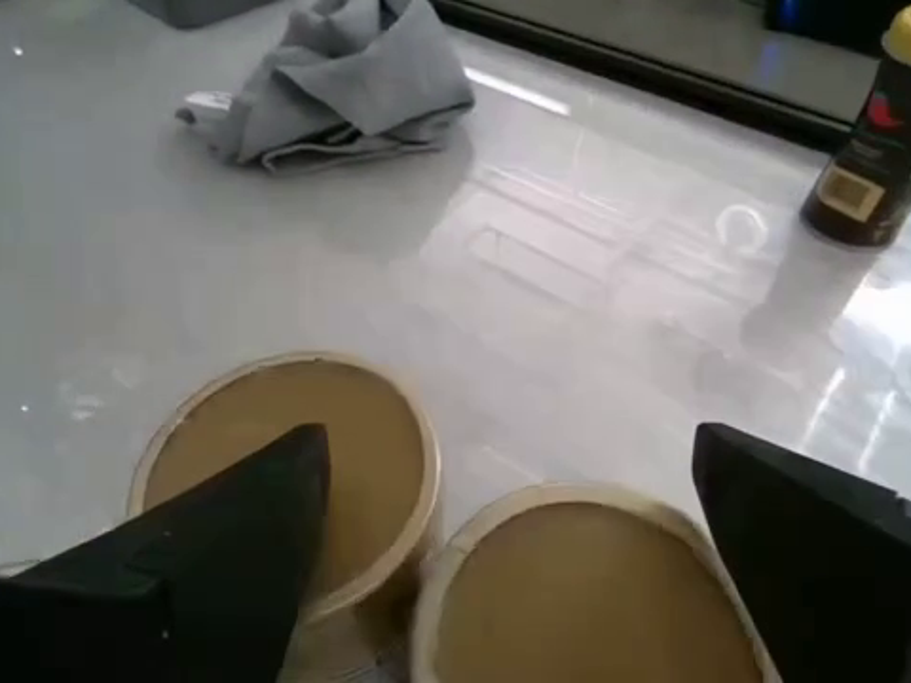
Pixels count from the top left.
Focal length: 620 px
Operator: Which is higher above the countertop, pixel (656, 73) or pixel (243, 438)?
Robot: pixel (243, 438)
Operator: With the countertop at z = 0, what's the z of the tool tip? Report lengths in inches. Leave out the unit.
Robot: 5.1
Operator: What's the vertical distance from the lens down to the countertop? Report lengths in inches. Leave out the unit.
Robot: 8.8
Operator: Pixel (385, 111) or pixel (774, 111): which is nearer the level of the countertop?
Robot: pixel (774, 111)
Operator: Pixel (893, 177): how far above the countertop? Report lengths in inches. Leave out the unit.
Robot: 1.8
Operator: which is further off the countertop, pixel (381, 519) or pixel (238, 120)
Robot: pixel (381, 519)
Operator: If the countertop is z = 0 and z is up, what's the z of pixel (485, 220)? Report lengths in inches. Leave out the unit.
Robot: 0.0
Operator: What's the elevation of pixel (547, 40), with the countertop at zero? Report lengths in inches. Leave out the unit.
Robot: 0.6
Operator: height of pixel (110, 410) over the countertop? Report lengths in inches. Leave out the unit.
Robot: 0.0
